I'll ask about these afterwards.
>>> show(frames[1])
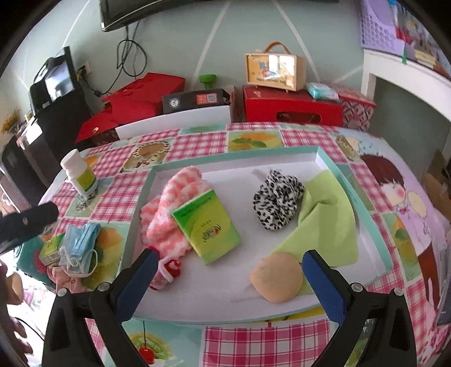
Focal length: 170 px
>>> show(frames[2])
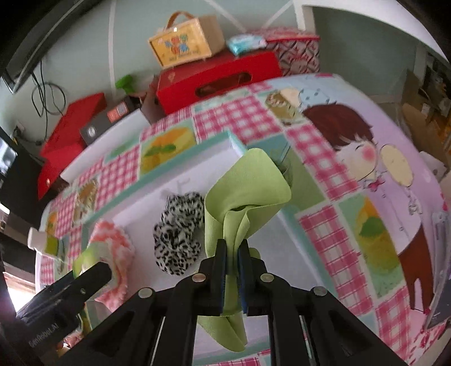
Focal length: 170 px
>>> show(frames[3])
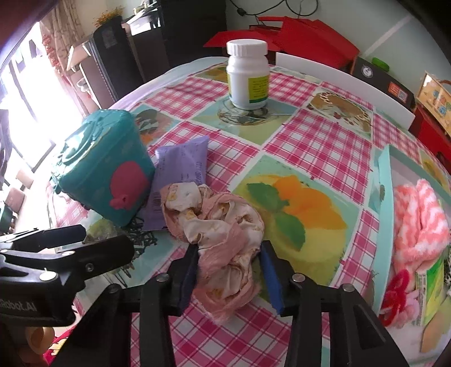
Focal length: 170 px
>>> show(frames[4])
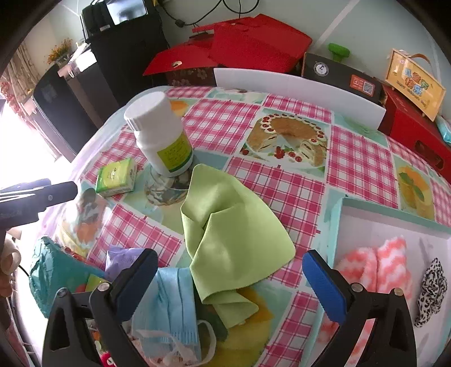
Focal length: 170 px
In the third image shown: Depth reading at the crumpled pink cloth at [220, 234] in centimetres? ~10.6 cm.
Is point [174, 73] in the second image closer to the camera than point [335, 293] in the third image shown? No.
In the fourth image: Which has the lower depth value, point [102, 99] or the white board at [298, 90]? The white board at [298, 90].
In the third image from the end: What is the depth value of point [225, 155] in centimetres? ~23.1 cm.
